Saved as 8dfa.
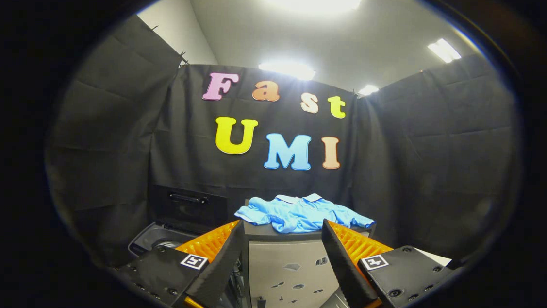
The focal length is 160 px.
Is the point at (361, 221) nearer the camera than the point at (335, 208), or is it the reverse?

point at (361, 221)

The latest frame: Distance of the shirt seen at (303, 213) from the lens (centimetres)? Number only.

40.5

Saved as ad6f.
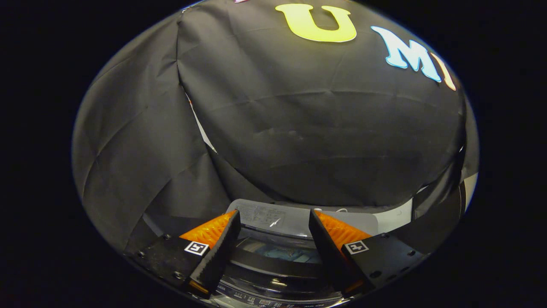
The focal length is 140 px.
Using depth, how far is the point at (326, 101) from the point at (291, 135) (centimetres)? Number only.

17.4

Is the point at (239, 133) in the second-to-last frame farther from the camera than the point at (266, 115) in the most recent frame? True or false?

True.

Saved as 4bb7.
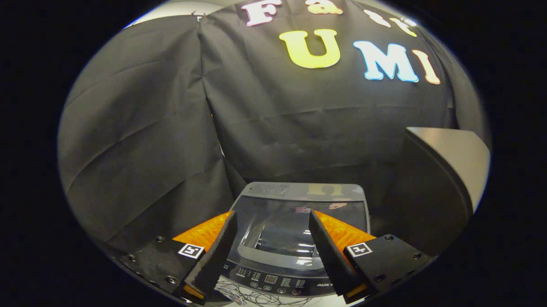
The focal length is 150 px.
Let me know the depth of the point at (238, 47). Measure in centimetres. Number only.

35.8

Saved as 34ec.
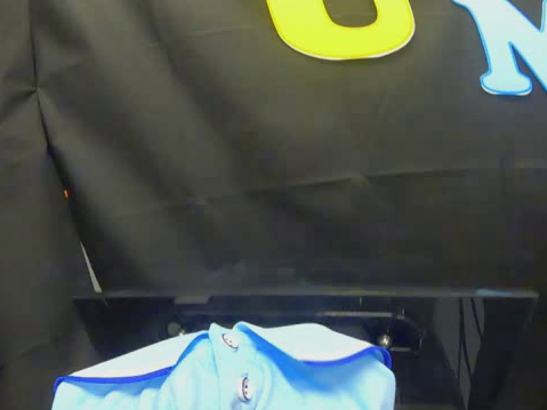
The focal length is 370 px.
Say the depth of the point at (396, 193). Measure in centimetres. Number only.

72.1

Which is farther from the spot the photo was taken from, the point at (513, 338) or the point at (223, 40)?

point at (223, 40)

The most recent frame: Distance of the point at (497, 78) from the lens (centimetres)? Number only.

60.5

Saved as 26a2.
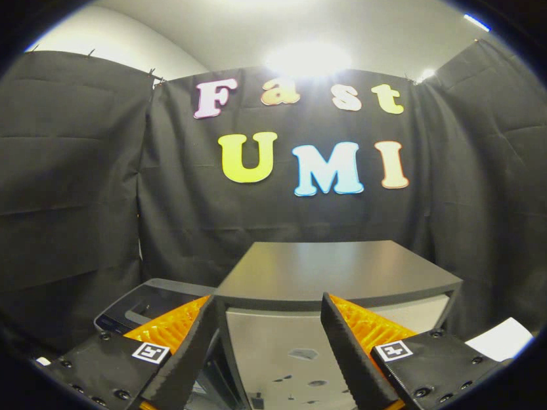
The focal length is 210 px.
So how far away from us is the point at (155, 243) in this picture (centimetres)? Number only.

52.2

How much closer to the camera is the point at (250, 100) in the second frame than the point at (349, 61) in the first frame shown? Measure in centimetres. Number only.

135.3

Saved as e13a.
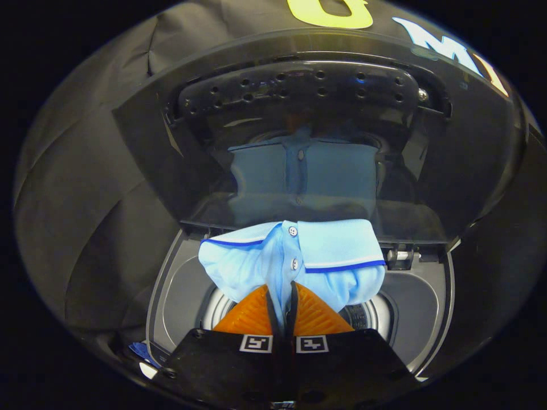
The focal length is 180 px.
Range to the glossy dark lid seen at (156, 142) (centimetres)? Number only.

16.4

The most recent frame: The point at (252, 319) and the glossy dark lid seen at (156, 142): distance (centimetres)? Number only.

21.2

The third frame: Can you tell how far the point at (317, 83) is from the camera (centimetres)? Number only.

42.4

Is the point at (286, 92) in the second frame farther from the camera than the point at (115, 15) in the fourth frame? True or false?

False.

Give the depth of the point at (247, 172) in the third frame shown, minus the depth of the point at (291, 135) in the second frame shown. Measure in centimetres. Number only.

13.5

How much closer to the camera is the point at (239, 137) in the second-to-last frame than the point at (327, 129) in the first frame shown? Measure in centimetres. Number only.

65.5

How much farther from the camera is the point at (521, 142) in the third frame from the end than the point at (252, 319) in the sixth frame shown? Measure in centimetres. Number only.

54.5

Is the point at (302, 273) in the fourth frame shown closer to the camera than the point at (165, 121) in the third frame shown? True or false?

False.

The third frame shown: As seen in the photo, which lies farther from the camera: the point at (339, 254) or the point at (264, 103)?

point at (264, 103)

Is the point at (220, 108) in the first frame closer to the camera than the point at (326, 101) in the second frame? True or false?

False.

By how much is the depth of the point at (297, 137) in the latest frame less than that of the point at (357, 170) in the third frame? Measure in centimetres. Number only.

40.4

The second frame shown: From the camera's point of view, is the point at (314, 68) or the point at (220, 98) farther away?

point at (220, 98)

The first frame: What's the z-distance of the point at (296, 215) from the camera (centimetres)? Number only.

40.0

